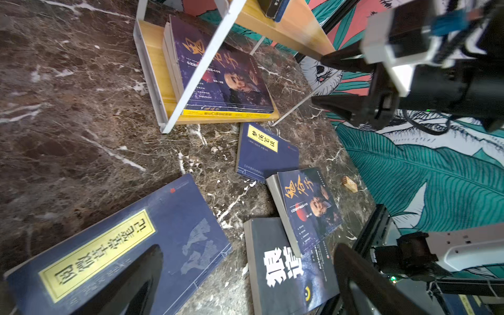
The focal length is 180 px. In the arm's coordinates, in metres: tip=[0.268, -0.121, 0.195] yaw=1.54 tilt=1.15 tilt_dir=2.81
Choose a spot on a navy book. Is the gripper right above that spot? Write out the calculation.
Navy book: pixel (83, 277)
Going straight down, the gripper lands at: (162, 269)
Error right in the picture: about -0.074 m
Error up in the picture: about -0.008 m
Picture right, in the arm's axes = (cos(yaw), sin(yaw)) = (cos(1.54), sin(1.54)) = (0.031, 1.000)
Picture up, in the arm's axes = (-sin(yaw), cos(yaw)) = (-1.000, 0.031)
Move = error right * picture right + error up * picture up = -0.074 * (0.031, 1.000) + (-0.008) * (-1.000, 0.031) = (0.006, -0.074) m
New position = tip + move = (0.268, -0.121) + (0.006, -0.074) = (0.274, -0.195) m
Distance to move = sqrt(0.006^2 + (-0.074)^2) = 0.074 m
Lined up (within 0.02 m)? 0.074 >= 0.02, so no
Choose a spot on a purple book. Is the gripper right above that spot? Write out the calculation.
Purple book: pixel (231, 89)
Going straight down, the gripper lands at: (162, 269)
Error right in the picture: about 0.043 m
Error up in the picture: about 0.272 m
Picture right, in the arm's axes = (cos(yaw), sin(yaw)) = (cos(1.54), sin(1.54)) = (0.031, 1.000)
Picture up, in the arm's axes = (-sin(yaw), cos(yaw)) = (-1.000, 0.031)
Move = error right * picture right + error up * picture up = 0.043 * (0.031, 1.000) + 0.272 * (-1.000, 0.031) = (-0.271, 0.051) m
New position = tip + move = (0.268, -0.121) + (-0.271, 0.051) = (-0.003, -0.070) m
Distance to move = sqrt((-0.271)^2 + 0.051^2) = 0.276 m
Lined up (within 0.02 m)? 0.276 >= 0.02, so no
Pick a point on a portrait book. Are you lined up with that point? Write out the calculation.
Portrait book: pixel (307, 207)
Going straight down, the gripper lands at: (162, 269)
Error right in the picture: about 0.277 m
Error up in the picture: about 0.115 m
Picture right, in the arm's axes = (cos(yaw), sin(yaw)) = (cos(1.54), sin(1.54)) = (0.031, 1.000)
Picture up, in the arm's axes = (-sin(yaw), cos(yaw)) = (-1.000, 0.031)
Move = error right * picture right + error up * picture up = 0.277 * (0.031, 1.000) + 0.115 * (-1.000, 0.031) = (-0.106, 0.281) m
New position = tip + move = (0.268, -0.121) + (-0.106, 0.281) = (0.162, 0.160) m
Distance to move = sqrt((-0.106)^2 + 0.281^2) = 0.300 m
Lined up (within 0.02 m)? 0.300 >= 0.02, so no
